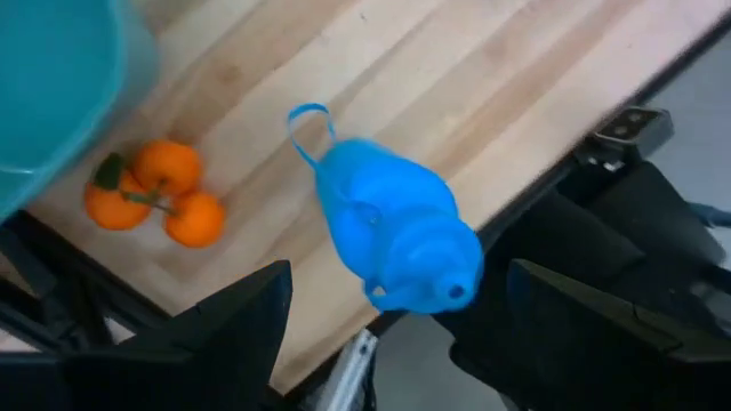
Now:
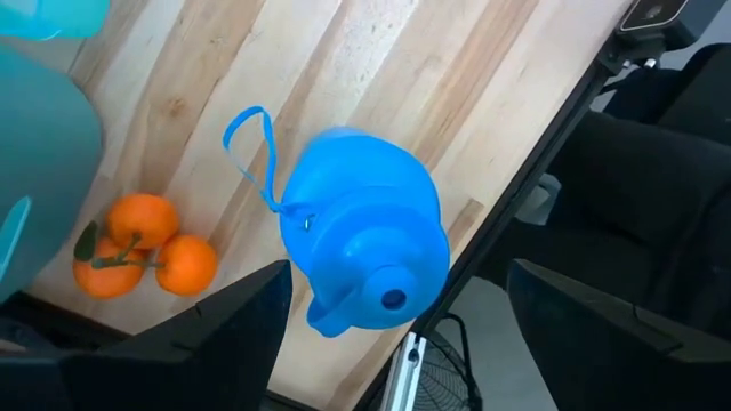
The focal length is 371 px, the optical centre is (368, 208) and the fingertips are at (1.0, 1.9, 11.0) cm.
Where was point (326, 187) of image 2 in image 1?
[380, 195]
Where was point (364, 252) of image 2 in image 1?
[431, 255]
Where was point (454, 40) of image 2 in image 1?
[477, 99]
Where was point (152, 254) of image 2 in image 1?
[163, 197]
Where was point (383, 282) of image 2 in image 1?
[450, 280]
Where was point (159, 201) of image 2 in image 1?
[191, 154]
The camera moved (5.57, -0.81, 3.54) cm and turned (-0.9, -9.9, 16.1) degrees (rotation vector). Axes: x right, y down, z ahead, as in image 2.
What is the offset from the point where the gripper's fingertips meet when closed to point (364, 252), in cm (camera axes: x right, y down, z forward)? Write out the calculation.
In image 1: (431, 255)
Lens distortion: small
Corrected for the turn = (431, 255) rotated by (0.9, 9.9, -16.1) degrees = (509, 222)
Parallax in x = 509 − 364 = 145 px
Pixels from centre = 509 − 368 = 141 px
Depth = (focal length × move right − pixels from centre × move ahead) ÷ parallax = (371 × 5.57 − 141 × 3.54) ÷ 145 = (2066.47 − 499.14) ÷ 145 = 1567.33 ÷ 145 = 10.8 cm
Right of the camera = (x − centre x) × depth ÷ focal length = (364 − 368) × 10.8 ÷ 371 = -0.1 cm
Down from the camera = (y − centre y) × depth ÷ focal length = (252 − 208) × 10.8 ÷ 371 = 1.3 cm
From the fingertips = (right, down, depth) − fingertips = (-0.1, 1.3, 10.8) − (1.0, 1.9, 11.0) = (-1.1, -0.6, -0.2) cm
Between the fingers? yes
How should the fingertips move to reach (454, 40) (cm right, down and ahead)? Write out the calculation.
In image 1: (477, 99)
Lens distortion: small
Corrected for the turn = (477, 99) rotated by (0.9, 9.9, -16.1) degrees = (512, 49)
Parallax in x = 512 − 454 = 58 px
Pixels from centre = 512 − 368 = 144 px
Depth = (focal length × move right − pixels from centre × move ahead) ÷ parallax = (371 × 5.57 − 144 × 3.54) ÷ 58 = (2066.47 − 509.76) ÷ 58 = 1556.71 ÷ 58 = 26.8 cm
Right of the camera = (x − centre x) × depth ÷ focal length = (454 − 368) × 26.8 ÷ 371 = 6.2 cm
Down from the camera = (y − centre y) × depth ÷ focal length = (40 − 208) × 26.8 ÷ 371 = -12.1 cm
From the fingertips = (right, down, depth) − fingertips = (6.2, -12.1, 26.8) − (1.0, 1.9, 11.0) = (5.2, -14.0, 15.8) cm
Between the fingers? no
